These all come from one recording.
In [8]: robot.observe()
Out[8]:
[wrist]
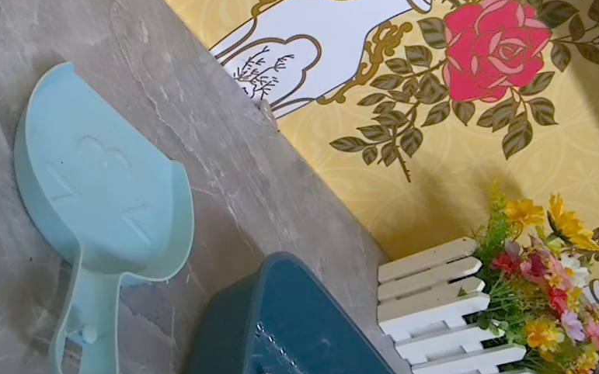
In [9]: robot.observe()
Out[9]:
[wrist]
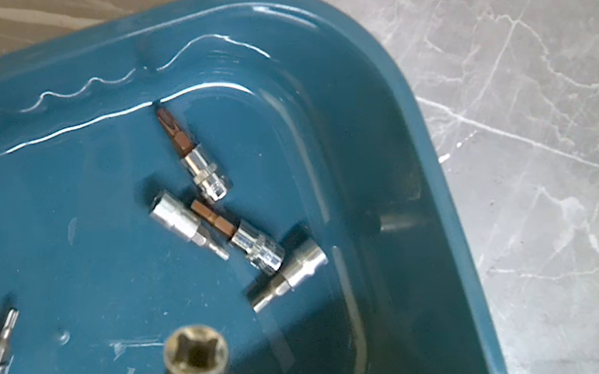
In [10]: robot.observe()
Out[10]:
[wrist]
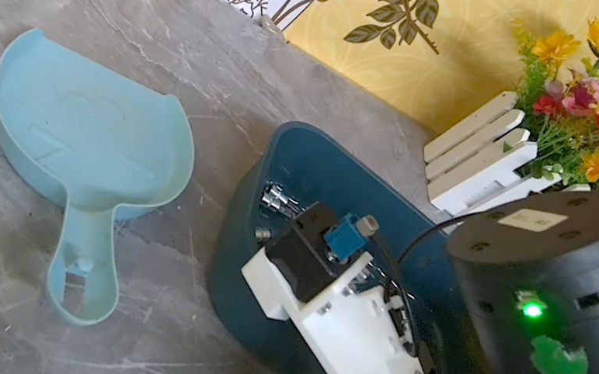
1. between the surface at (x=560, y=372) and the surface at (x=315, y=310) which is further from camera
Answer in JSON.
{"estimate": "surface at (x=315, y=310)"}
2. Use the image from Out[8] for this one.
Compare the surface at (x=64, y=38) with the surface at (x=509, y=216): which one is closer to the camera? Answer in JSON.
{"estimate": "surface at (x=64, y=38)"}
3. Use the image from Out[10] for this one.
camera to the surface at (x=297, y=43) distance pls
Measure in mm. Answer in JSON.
{"estimate_mm": 648}
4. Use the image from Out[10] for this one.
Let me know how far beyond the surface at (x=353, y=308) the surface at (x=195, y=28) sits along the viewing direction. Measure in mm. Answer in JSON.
{"estimate_mm": 228}
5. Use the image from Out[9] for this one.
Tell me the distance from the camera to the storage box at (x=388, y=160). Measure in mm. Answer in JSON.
{"estimate_mm": 171}
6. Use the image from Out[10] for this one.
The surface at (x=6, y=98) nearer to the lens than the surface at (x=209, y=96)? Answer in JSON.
{"estimate": true}
